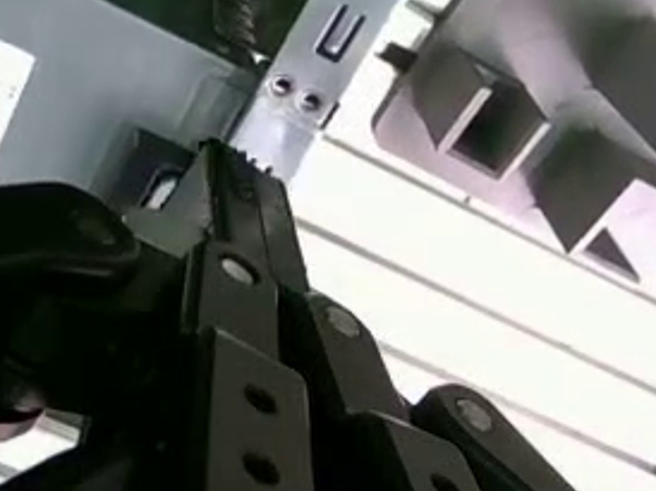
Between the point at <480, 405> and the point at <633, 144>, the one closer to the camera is the point at <480, 405>.
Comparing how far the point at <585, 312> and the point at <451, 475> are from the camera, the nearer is the point at <451, 475>.
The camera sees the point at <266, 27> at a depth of 10 inches.
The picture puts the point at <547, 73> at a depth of 15 inches.
